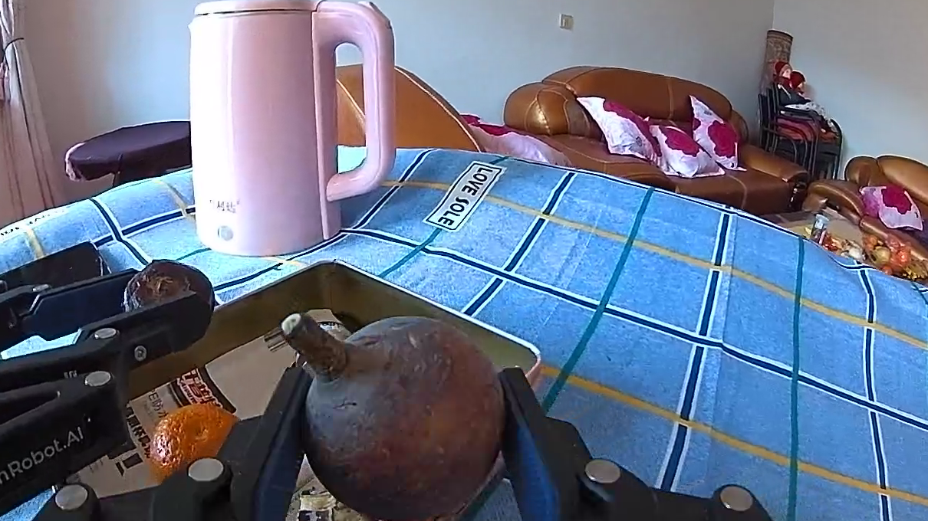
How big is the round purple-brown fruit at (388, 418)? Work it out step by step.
Physical size ≈ 4.2 cm
Opposite edges: (304, 416), (503, 421)
Size in the image = √((503 − 304)² + (421 − 416)²) = 199 px
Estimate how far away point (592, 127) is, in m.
2.189
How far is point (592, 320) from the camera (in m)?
0.302
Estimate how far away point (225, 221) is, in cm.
38.2
